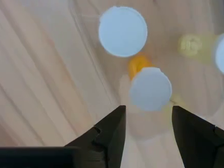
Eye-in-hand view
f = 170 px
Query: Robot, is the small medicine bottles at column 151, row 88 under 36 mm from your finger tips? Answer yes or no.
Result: Yes
